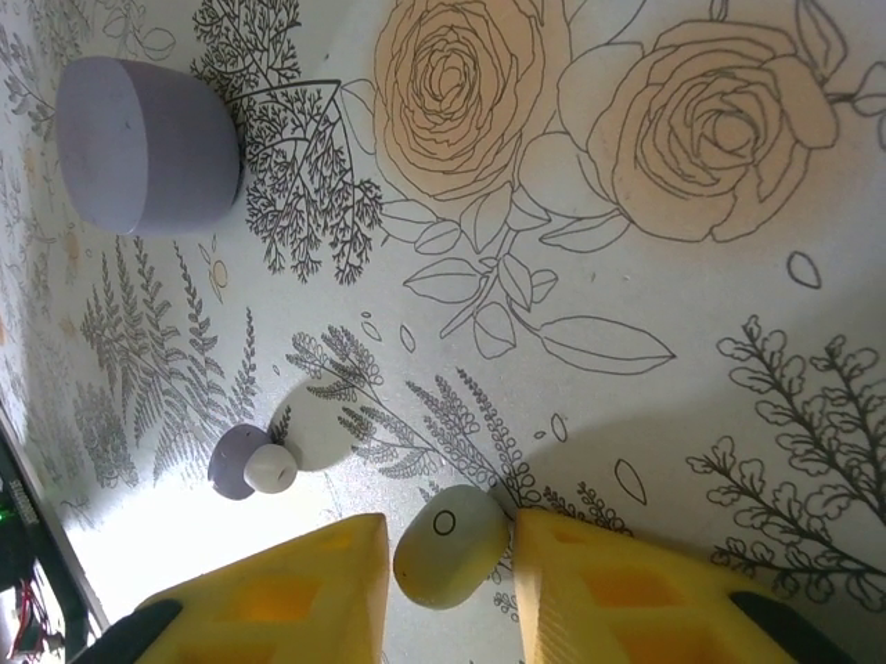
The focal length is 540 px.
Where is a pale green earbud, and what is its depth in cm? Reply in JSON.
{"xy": [450, 547], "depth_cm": 8.7}
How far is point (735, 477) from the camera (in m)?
0.070
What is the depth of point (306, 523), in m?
0.141
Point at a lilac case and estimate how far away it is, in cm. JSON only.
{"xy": [146, 143], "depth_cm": 11.2}
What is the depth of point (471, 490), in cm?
9.7
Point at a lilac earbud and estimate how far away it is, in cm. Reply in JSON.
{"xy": [255, 465], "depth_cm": 13.1}
